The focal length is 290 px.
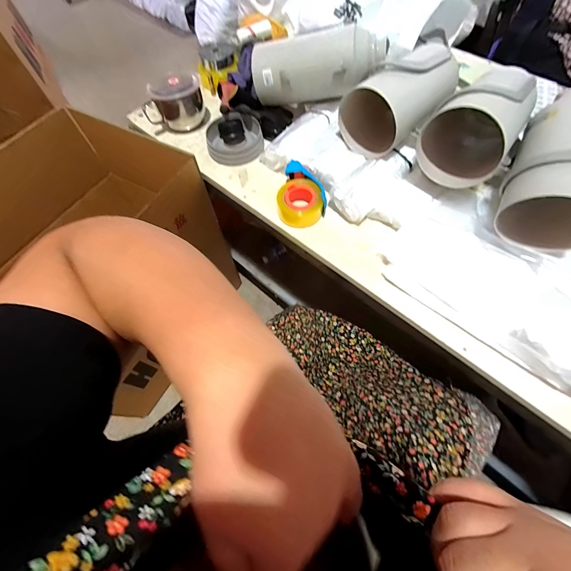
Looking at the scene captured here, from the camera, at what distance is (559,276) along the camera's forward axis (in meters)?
0.542

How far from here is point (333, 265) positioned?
67.1 centimetres

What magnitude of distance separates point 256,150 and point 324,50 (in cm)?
27.6

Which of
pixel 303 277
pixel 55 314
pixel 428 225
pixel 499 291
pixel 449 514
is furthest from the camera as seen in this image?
pixel 303 277

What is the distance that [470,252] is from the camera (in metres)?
0.573

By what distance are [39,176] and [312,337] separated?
94.4cm

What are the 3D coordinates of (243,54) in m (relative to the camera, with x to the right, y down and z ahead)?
(-0.124, -0.688, 0.868)

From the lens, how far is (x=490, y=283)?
54.5 cm

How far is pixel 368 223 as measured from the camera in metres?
0.685

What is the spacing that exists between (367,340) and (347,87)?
64.5 cm

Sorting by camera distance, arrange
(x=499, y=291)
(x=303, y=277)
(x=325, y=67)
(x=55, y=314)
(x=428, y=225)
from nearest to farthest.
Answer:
(x=55, y=314), (x=499, y=291), (x=428, y=225), (x=325, y=67), (x=303, y=277)

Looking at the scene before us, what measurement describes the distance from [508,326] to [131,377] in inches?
23.17

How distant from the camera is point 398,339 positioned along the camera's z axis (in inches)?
44.41

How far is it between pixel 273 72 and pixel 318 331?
0.681 meters

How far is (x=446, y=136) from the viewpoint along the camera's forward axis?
0.695 meters

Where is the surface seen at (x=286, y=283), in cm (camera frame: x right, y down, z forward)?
(0.4, -0.9, 129.7)

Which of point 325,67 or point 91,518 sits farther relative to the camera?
point 325,67

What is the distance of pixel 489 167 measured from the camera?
566mm

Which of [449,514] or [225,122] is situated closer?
[449,514]

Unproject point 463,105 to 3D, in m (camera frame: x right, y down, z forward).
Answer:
(0.337, -0.342, 0.552)

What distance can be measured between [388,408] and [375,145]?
1.840 ft

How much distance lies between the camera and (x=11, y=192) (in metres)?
0.856
